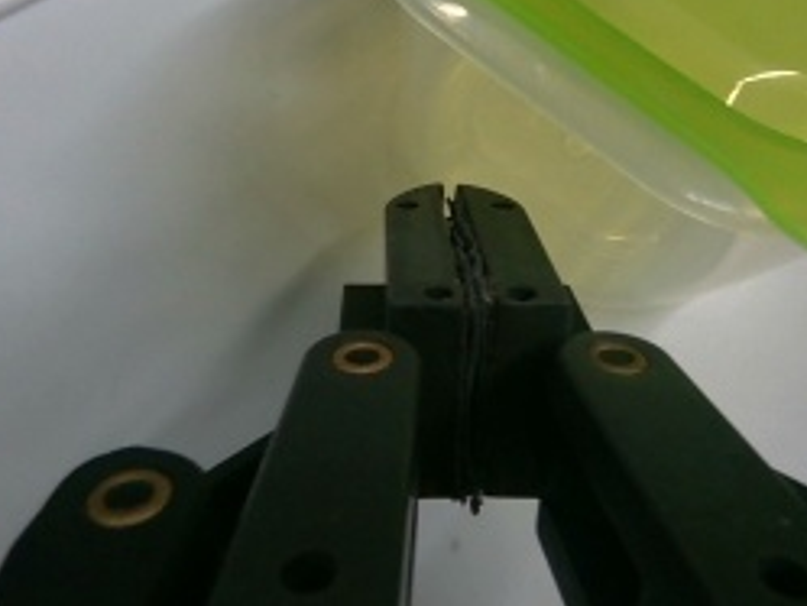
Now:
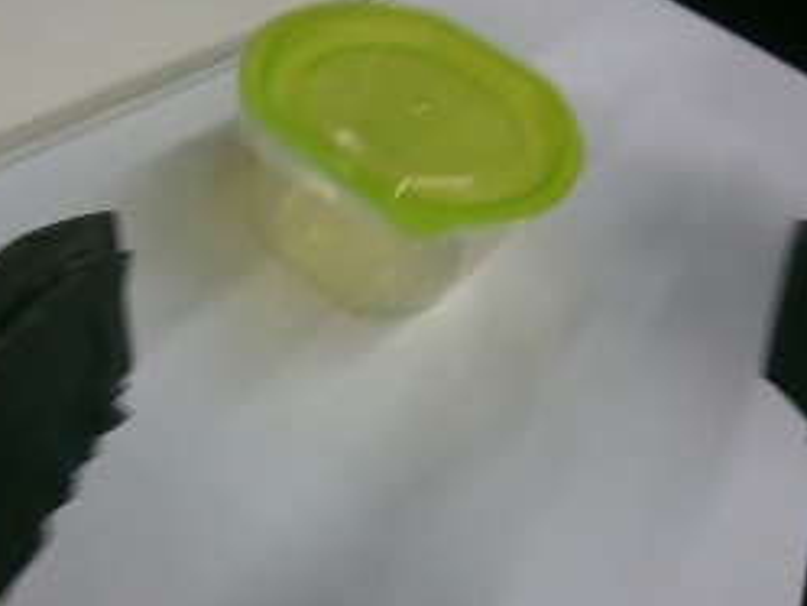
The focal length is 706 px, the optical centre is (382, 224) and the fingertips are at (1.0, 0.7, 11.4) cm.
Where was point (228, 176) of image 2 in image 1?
[346, 42]
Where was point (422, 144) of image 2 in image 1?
out of view
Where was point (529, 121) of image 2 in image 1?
out of view
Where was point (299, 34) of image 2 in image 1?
out of view
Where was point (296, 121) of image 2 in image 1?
out of view
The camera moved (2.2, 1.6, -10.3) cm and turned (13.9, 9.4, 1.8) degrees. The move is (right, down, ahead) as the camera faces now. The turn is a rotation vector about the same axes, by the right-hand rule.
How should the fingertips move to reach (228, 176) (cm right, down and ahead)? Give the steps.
Same point in image 1: (346, 42)
Lens distortion: small
Without the rotation = (346, 42) rotated by (-13.9, -9.4, -1.8) degrees = (227, 218)
Disparity in y = 218 − 176 = 42 px
Pixels from centre = 218 − 224 = -6 px
Depth = (focal length × move down − pixels from centre × move ahead) ÷ disparity = (706 × 1.6 − (-6) × (-10.3)) ÷ 42 = (1129.6 − 61.8) ÷ 42 = 1067.8 ÷ 42 = 25.4 cm
Right of the camera = (x − centre x) × depth ÷ focal length = (228 − 382) × 25.4 ÷ 706 = -5.5 cm
Down from the camera = (y − centre y) × depth ÷ focal length = (176 − 224) × 25.4 ÷ 706 = -1.7 cm
Offset = (right, down, depth) − fingertips = (-5.5, -1.7, 25.4) − (1.0, 0.7, 11.4) = (-6.5, -2.4, 14.0) cm
Would the fingertips close on that exact spot? no
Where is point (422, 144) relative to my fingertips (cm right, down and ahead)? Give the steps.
Same point in image 1: out of view, so can't triangulate
Depth ≈ 20.7 cm
Right of the camera = (x − centre x) × depth ÷ focal length = (422 − 382) × 20.7 ÷ 706 = 1.2 cm
Down from the camera = (y − centre y) × depth ÷ focal length = (144 − 224) × 20.7 ÷ 706 = -2.3 cm
Offset = (right, down, depth) − fingertips = (1.2, -2.3, 20.7) − (1.0, 0.7, 11.4) = (0.2, -3.0, 9.3) cm
Would the fingertips close on that exact spot? no
